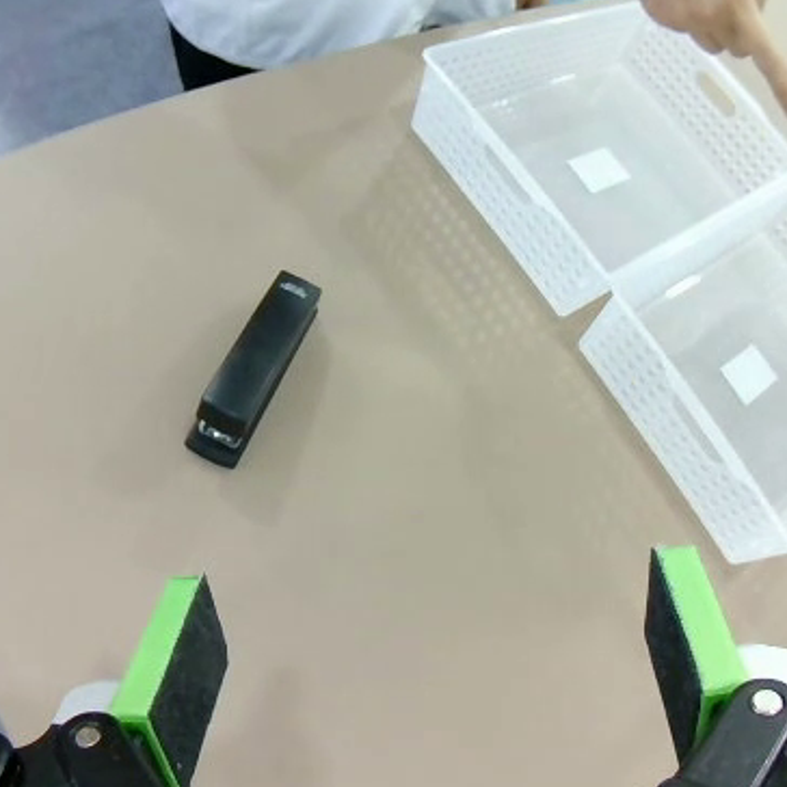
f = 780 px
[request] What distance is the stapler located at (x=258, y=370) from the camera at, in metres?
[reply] Somewhere near 0.420 m.
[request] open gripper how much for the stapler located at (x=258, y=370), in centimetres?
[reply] I'd put it at 3.2 cm.
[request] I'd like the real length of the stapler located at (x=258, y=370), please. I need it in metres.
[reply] Somewhere around 0.119 m.
